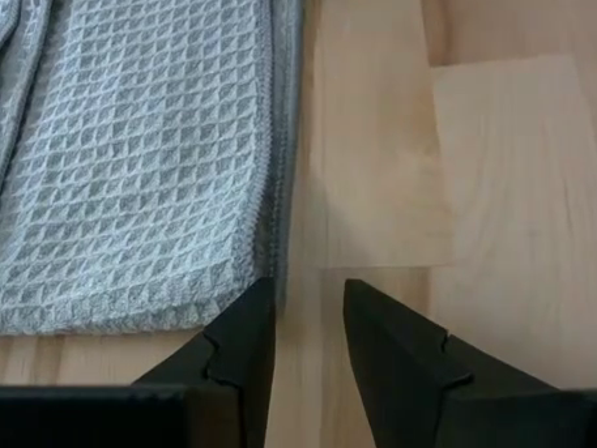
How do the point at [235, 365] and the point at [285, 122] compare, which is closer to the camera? the point at [235, 365]
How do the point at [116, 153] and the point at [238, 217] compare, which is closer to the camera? the point at [238, 217]
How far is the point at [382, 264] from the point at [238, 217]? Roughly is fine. approx. 4 centimeters
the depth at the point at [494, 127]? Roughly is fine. approx. 14 centimeters
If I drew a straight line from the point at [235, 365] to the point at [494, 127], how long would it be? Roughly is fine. approx. 12 centimeters
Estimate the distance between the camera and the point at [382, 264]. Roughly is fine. approx. 12 centimeters
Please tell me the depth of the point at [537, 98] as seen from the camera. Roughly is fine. approx. 14 centimeters
